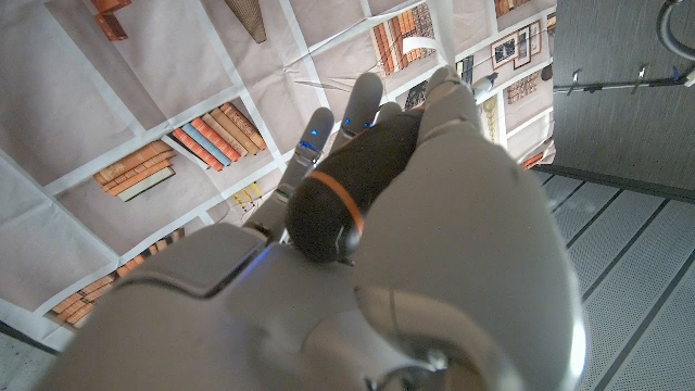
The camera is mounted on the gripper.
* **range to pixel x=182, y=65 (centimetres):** 43.4
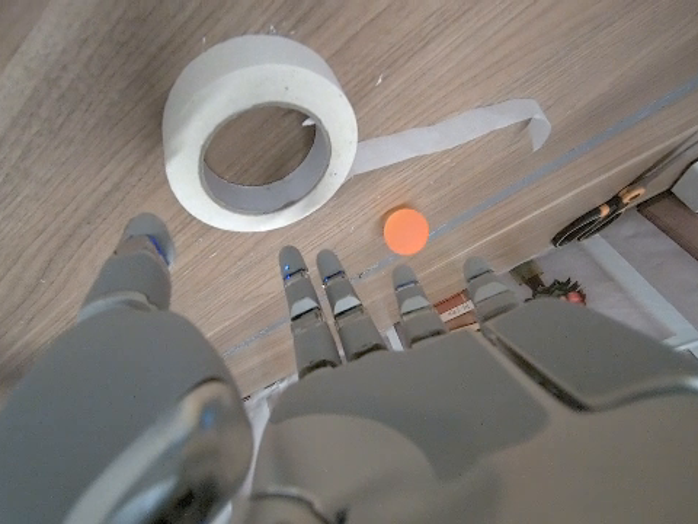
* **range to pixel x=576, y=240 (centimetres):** 59.0
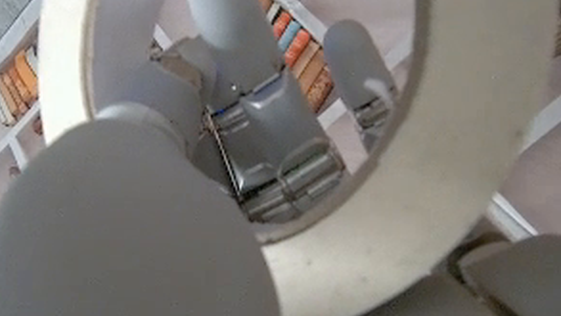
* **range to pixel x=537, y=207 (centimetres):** 43.2
